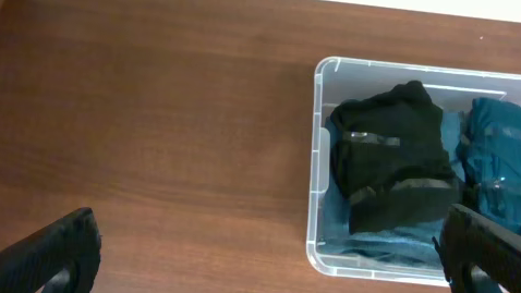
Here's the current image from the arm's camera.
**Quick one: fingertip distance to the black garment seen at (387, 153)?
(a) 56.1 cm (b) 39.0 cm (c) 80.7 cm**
b

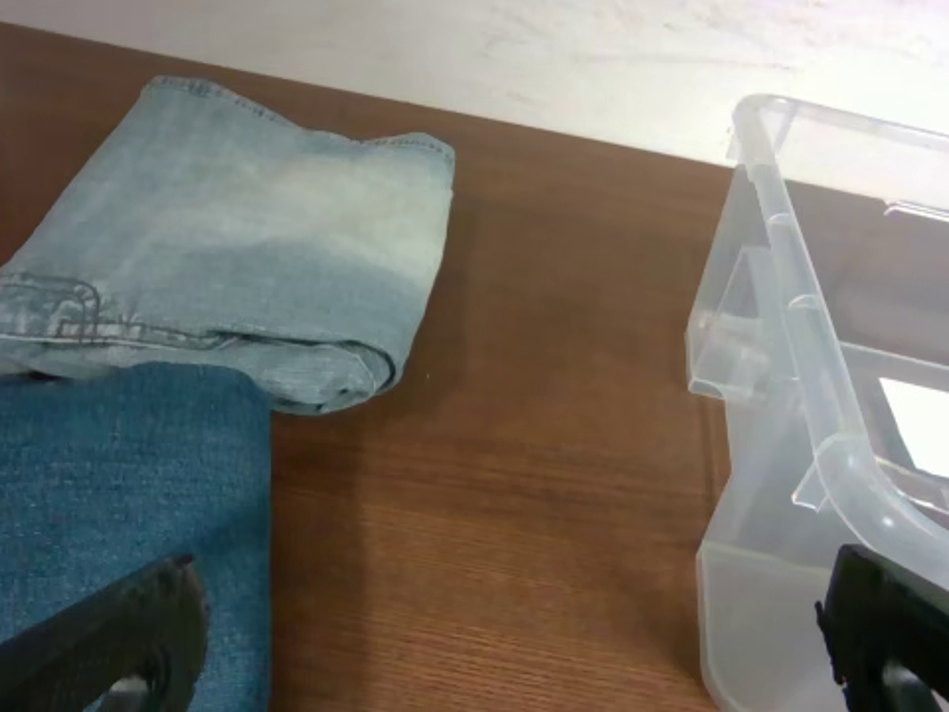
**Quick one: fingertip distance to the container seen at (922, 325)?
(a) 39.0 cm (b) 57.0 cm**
a

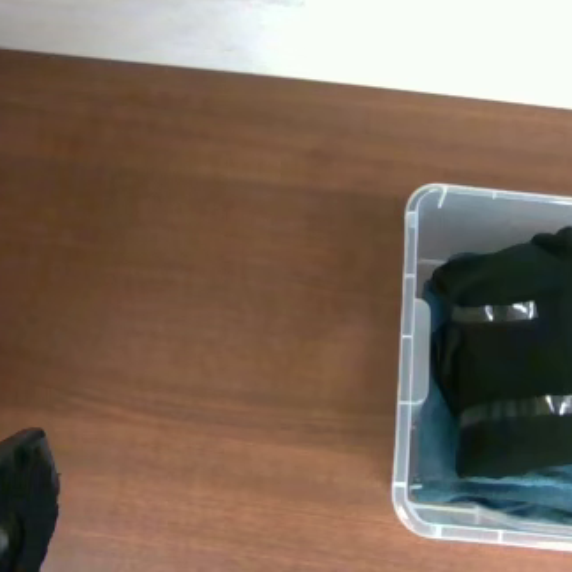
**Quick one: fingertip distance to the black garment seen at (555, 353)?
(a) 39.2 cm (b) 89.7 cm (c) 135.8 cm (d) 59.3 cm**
a

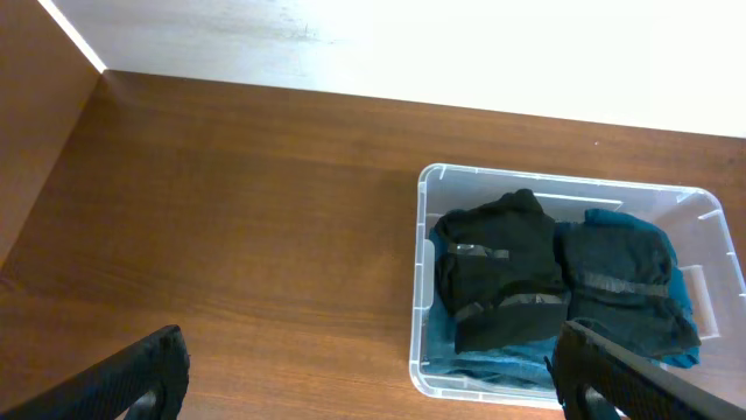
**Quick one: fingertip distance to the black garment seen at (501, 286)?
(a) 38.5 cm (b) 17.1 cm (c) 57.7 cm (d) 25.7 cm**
a

